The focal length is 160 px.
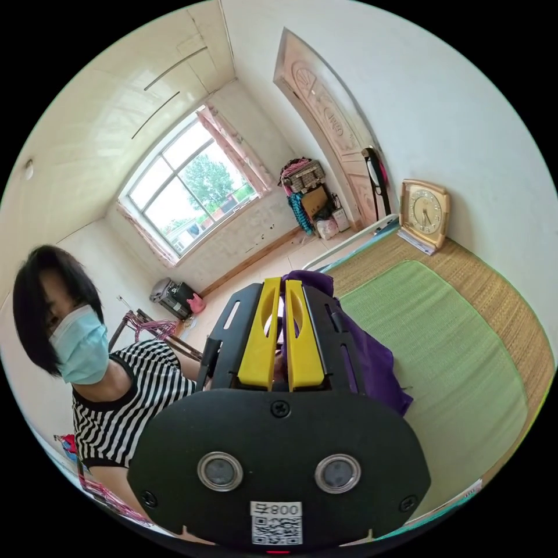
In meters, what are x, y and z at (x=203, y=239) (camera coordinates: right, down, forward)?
(-1.317, -0.725, 2.504)

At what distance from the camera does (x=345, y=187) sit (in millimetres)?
1522

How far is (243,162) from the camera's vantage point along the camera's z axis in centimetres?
198.5

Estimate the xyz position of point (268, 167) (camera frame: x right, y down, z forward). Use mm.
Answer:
(-188, -1737, 2097)

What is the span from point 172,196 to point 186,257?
1.123m

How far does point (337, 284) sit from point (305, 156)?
192.6 centimetres

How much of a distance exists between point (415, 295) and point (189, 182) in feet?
10.214

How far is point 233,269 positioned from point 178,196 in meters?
1.641

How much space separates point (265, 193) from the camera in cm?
224.5

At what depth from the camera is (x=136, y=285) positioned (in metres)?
2.268

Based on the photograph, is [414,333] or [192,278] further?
[192,278]

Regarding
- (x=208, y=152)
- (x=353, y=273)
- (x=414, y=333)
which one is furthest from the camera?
(x=208, y=152)

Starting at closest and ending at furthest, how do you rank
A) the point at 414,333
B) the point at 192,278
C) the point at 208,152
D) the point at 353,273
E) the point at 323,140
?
the point at 414,333 < the point at 353,273 < the point at 323,140 < the point at 208,152 < the point at 192,278

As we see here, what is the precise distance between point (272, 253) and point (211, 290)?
4.755ft

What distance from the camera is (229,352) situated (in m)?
0.067

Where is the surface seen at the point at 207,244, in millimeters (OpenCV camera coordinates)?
(-1253, -654, 2565)

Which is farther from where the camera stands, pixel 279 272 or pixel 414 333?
pixel 279 272

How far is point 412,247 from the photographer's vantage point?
0.694 m

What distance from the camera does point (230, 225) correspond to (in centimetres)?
245.4

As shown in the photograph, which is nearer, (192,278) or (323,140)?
(323,140)

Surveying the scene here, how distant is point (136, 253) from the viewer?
234.5 centimetres

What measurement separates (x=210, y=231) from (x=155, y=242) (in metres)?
1.065

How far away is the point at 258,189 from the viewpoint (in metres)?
2.201
